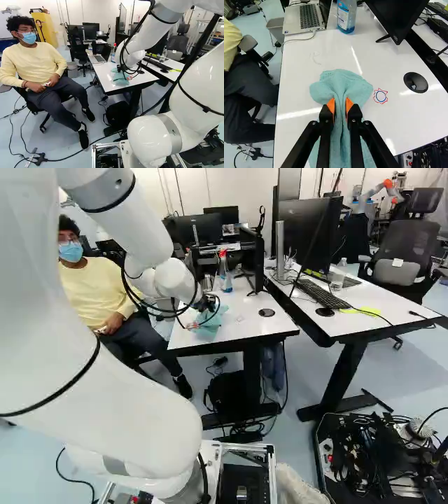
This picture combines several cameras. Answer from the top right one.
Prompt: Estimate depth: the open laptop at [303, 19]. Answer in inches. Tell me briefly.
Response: The open laptop at [303, 19] sits 18.7 inches from the camera.

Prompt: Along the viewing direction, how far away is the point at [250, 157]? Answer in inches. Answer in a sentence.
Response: Seen from the camera, the point at [250, 157] lies at a depth of 32.1 inches.

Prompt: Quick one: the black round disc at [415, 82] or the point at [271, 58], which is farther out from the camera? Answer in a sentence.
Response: Between the black round disc at [415, 82] and the point at [271, 58], the one that lies farther from the camera is the point at [271, 58].

